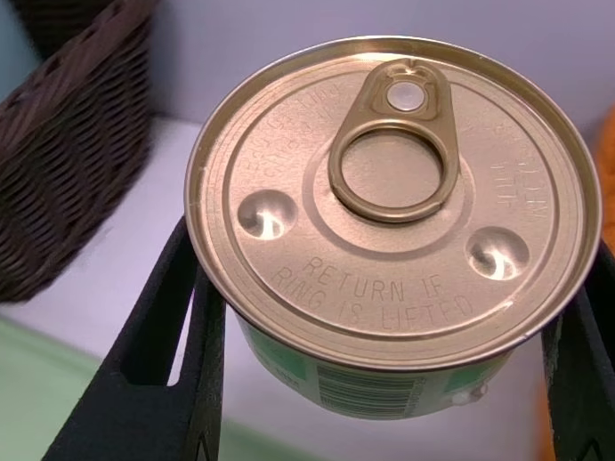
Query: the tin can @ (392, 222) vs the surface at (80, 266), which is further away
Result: The surface at (80, 266) is farther.
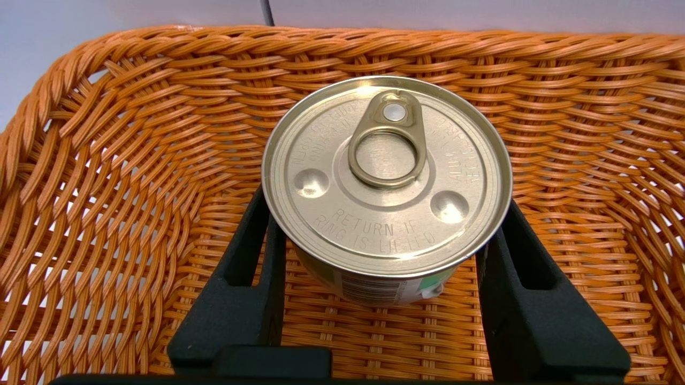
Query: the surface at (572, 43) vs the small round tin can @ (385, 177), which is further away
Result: The surface at (572, 43) is farther.
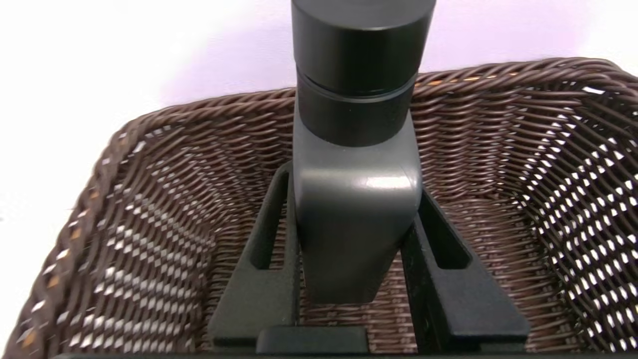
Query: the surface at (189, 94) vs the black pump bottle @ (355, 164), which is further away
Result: The surface at (189, 94) is farther.
